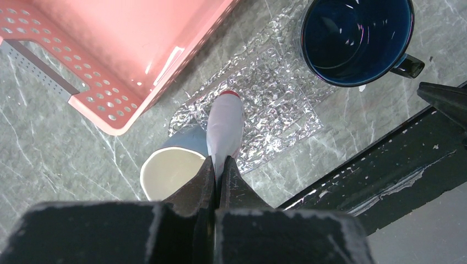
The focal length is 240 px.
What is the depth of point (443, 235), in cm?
35.0
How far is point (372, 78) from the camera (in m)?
0.205
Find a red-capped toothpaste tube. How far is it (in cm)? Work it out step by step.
Location: (226, 120)
Endpoints: (206, 134), (241, 139)
Apparent span = sqrt((241 - 206)**2 + (139 - 134)**2) = 35 px
Real span ~ 2.4 cm
Distance = focal length * real span / apparent span = 240 * 2.4 / 35 = 16.5 cm
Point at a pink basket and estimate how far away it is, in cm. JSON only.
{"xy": [125, 42], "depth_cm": 30.0}
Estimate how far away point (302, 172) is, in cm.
34.1
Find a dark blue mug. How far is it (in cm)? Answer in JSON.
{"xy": [356, 31], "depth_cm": 26.3}
